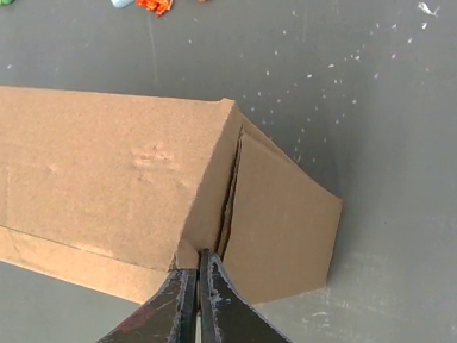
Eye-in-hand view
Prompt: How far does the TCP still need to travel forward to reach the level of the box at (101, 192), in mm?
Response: 15

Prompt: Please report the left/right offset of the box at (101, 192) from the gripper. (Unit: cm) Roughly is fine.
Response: left: 3

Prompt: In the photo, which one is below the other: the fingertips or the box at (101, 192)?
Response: the fingertips

